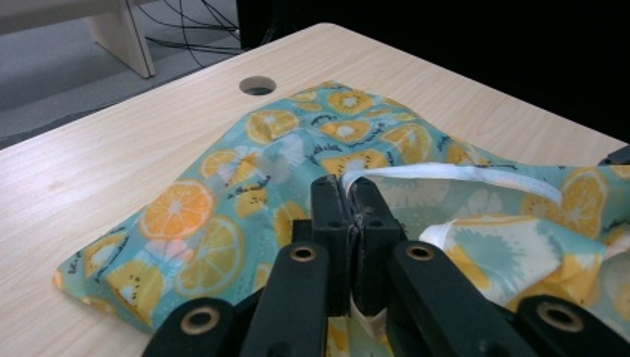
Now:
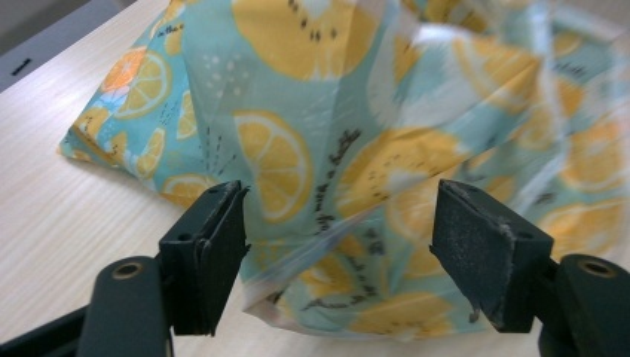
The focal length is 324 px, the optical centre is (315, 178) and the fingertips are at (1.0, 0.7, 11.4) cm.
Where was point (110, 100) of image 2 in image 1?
[162, 256]
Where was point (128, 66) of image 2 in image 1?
[177, 207]
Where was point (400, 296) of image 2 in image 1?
out of view
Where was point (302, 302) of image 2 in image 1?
out of view
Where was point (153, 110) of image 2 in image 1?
[229, 287]
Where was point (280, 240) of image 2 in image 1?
out of view
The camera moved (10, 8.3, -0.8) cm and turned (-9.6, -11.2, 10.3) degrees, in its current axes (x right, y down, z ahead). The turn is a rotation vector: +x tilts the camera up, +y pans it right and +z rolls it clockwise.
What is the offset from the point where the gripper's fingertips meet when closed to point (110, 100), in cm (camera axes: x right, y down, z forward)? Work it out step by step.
In image 1: (162, 256)
Lens distortion: small
Without the rotation = (162, 256) rotated by (9.6, 11.2, -10.3) degrees = (247, 215)
Disparity in x = 247 - 110 = 137 px
Pixels from centre = 247 - 315 = -68 px
Depth = (focal length * move right - pixels from centre * move ahead) / disparity = (324 * 10 - (-68) * (-0.8)) / 137 = (3240 - 54.4) / 137 = 3185.6 / 137 = 23.3 cm
Right of the camera ~ -14.9 cm
Down from the camera ~ -5.7 cm
From the fingertips = (right, down, depth) - fingertips = (-14.9, -5.7, 23.3) - (1.0, 0.7, 11.4) = (-15.9, -6.4, 11.9) cm
Between the fingers? no
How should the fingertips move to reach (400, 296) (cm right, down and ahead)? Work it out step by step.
In image 1: out of view, so can't triangulate
Depth ~ 13.6 cm
Right of the camera = (x - centre x) * depth / focal length = (400 - 315) * 13.6 / 324 = 3.6 cm
Down from the camera = (y - centre y) * depth / focal length = (296 - 178) * 13.6 / 324 = 5.0 cm
From the fingertips = (right, down, depth) - fingertips = (3.6, 5.0, 13.6) - (1.0, 0.7, 11.4) = (2.6, 4.3, 2.2) cm
Between the fingers? no
